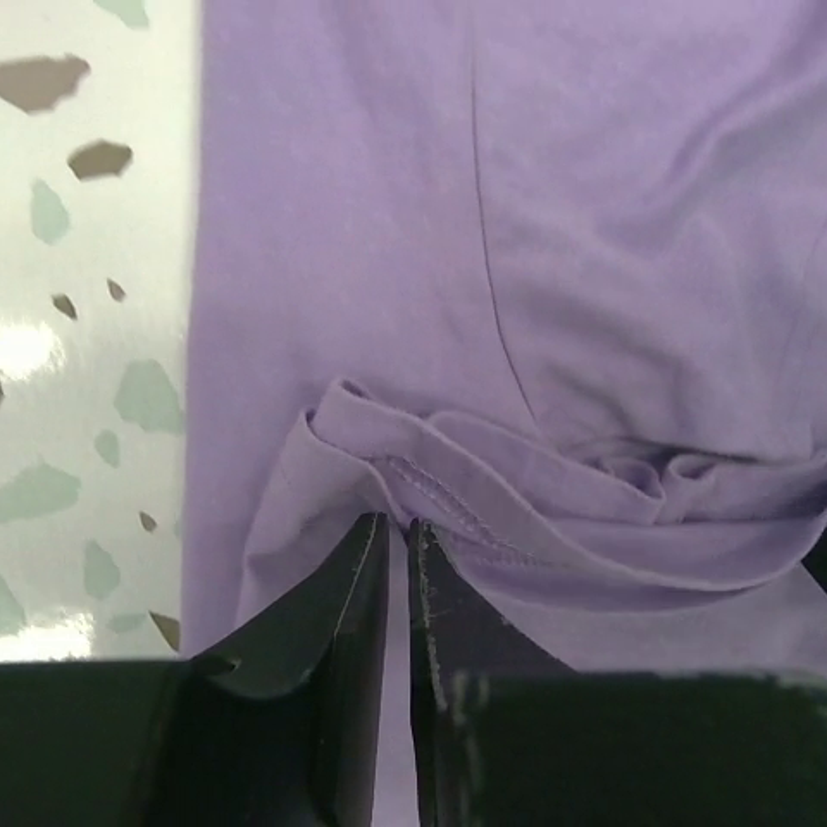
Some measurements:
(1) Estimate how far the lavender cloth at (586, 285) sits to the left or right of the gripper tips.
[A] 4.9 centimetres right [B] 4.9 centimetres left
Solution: [A]
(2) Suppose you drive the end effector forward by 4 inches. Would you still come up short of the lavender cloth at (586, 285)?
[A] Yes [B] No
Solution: [B]
